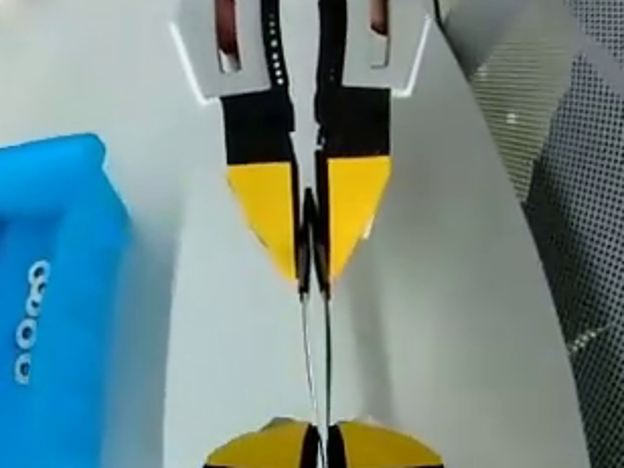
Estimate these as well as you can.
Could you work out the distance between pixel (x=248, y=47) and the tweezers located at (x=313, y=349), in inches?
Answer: 4.6 in.
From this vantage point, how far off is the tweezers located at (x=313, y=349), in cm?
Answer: 17.1 cm.
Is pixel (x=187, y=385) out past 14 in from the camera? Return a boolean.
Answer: False
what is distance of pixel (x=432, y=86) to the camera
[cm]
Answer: 25.3 cm.
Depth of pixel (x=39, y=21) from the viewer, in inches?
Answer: 13.5 in.
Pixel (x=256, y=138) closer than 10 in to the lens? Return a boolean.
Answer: True
